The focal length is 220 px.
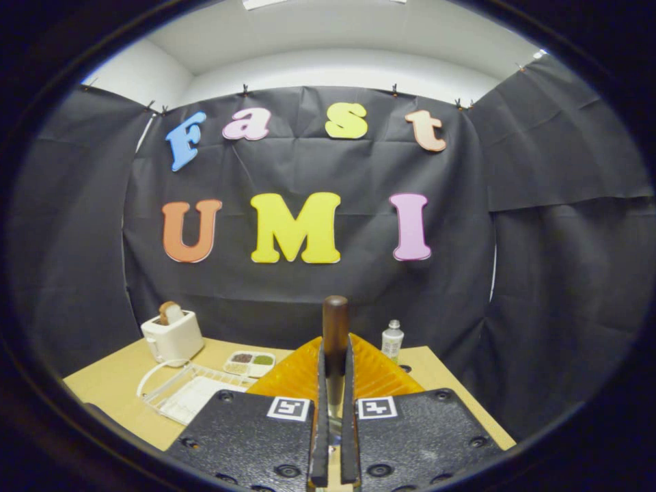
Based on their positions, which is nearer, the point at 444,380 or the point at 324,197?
the point at 444,380

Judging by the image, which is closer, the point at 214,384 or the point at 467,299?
the point at 214,384

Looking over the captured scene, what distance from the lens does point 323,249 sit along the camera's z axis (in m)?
0.818

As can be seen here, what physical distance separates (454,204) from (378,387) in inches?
37.05

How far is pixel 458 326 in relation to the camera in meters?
0.783

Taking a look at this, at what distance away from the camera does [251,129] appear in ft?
2.591

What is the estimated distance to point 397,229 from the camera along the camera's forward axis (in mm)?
811

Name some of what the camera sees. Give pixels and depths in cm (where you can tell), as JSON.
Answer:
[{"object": "small compartment tray", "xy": [251, 362], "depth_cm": 58.2}, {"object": "white toaster", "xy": [172, 335], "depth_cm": 47.5}, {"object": "clear dish rack", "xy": [184, 390]}, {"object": "spoon", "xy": [335, 328]}, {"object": "orange ribbed plate", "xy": [374, 373]}, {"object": "tan table", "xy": [113, 390]}]

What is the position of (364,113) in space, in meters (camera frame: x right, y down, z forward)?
(0.158, -0.692, 0.817)

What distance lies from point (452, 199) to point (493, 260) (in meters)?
0.370

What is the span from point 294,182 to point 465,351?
45.55 inches

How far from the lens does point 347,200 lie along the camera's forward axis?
824 mm

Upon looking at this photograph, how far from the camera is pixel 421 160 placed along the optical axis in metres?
0.824

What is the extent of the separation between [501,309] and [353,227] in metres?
0.765

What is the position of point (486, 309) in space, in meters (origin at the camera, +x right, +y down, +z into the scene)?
(0.724, 0.330, 0.777)

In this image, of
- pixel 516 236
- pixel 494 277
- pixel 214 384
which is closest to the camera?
pixel 214 384

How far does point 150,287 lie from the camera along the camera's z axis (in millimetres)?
770

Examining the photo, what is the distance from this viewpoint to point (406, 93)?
2.701 ft
